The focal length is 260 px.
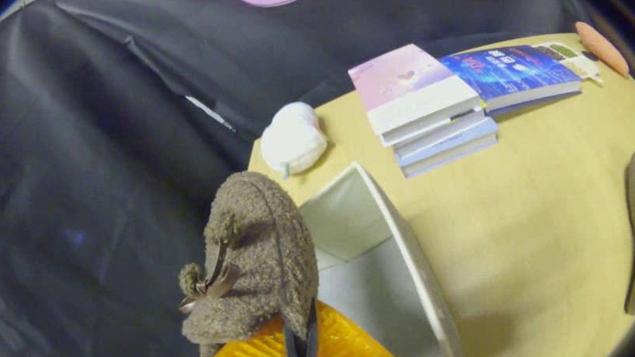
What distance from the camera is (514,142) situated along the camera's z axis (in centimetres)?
30.2

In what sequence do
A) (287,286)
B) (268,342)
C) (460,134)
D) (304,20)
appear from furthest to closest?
(304,20), (460,134), (287,286), (268,342)

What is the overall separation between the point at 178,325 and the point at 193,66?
2.583 ft

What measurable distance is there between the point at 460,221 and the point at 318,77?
0.61 metres

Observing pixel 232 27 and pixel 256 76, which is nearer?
pixel 232 27

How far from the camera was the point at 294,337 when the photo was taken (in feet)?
0.30

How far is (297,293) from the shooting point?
11.0 cm

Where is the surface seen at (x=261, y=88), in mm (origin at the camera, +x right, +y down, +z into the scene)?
(-167, -326, 742)

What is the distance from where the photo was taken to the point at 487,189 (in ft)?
0.97

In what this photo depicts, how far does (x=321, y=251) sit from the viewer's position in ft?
0.98

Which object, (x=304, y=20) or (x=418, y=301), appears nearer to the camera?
(x=418, y=301)

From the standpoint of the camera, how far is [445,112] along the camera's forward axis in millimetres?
309

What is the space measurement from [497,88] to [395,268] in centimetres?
33.7

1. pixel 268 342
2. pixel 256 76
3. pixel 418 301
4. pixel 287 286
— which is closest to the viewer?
pixel 268 342

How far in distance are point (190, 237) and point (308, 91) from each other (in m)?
0.58

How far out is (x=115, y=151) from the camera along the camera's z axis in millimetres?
462

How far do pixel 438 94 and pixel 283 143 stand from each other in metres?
0.30

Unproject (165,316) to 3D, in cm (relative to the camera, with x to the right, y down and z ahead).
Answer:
(-31.1, 31.7, 38.4)

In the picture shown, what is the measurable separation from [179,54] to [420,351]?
0.92 meters

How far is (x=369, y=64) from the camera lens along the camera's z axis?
478 mm

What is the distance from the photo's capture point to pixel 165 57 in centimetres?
59.0

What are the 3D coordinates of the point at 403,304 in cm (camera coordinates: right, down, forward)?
(10.6, 16.9, 25.8)

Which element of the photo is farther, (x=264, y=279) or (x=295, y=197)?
(x=295, y=197)
